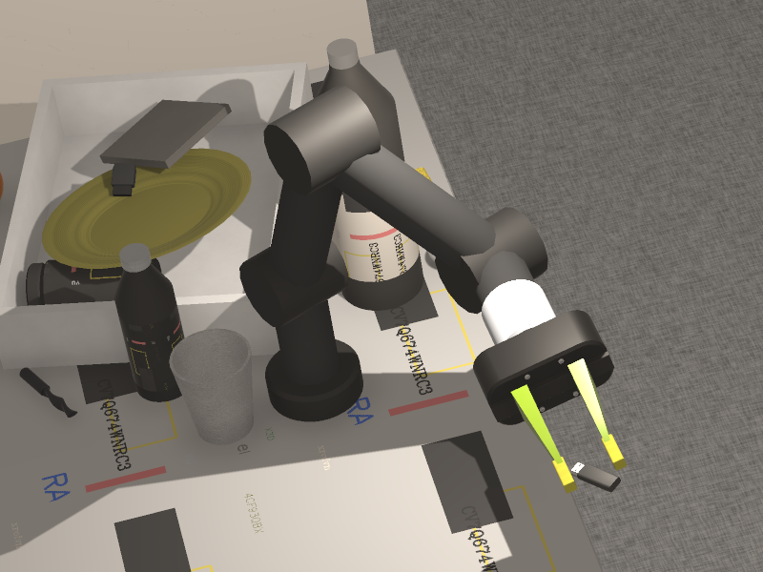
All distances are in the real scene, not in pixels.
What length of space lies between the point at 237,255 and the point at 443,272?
1.409ft

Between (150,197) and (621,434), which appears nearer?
(150,197)

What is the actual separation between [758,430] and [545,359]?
1459mm

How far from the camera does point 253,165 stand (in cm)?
367.0

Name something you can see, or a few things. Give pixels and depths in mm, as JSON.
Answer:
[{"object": "cup", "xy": [216, 383], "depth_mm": 3266}, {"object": "plug", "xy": [123, 178], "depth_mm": 3577}]

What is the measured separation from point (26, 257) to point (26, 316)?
0.141 metres

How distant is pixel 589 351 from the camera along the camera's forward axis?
3020mm

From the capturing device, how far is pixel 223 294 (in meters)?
3.509

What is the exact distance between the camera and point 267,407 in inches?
132.66

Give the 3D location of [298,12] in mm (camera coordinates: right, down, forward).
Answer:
(-103, -338, 4098)

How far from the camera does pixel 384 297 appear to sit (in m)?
3.449

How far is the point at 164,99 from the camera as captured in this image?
371.3cm

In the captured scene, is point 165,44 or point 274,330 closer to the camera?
point 274,330

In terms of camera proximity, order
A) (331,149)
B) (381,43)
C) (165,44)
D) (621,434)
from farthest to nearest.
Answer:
1. (381,43)
2. (621,434)
3. (165,44)
4. (331,149)

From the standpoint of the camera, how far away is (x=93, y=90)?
12.173ft

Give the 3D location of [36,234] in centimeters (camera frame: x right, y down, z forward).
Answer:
(-37.4, -5.6, 359.7)

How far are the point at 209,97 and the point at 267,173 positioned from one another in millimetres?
120

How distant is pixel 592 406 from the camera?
2.982 meters
